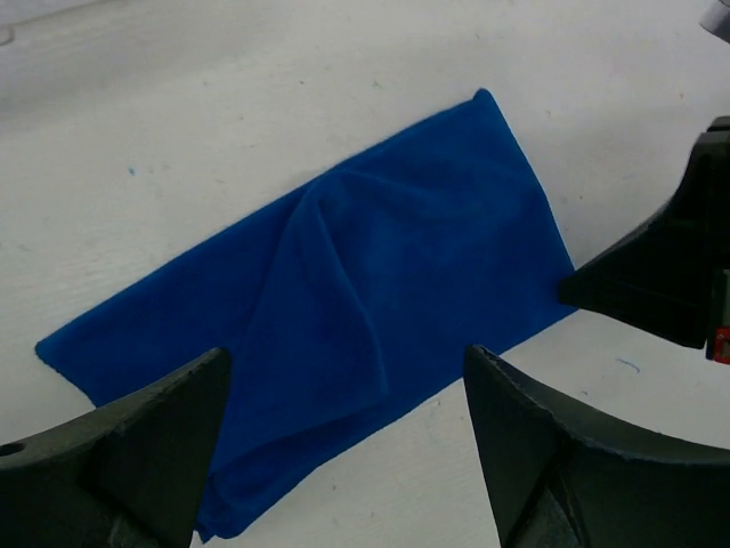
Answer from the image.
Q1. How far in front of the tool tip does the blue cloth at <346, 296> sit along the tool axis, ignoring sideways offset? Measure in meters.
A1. 0.091 metres.

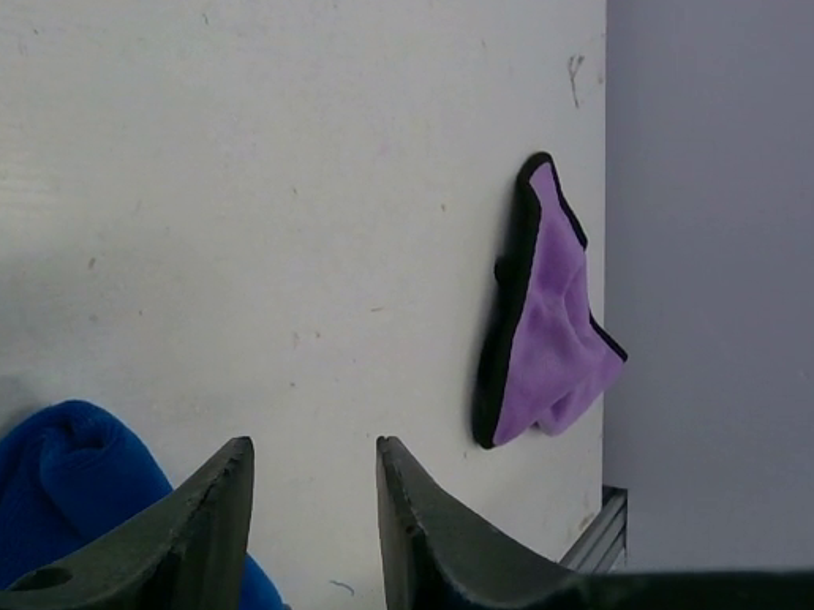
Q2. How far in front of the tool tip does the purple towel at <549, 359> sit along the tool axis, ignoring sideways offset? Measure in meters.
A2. 0.185 metres.

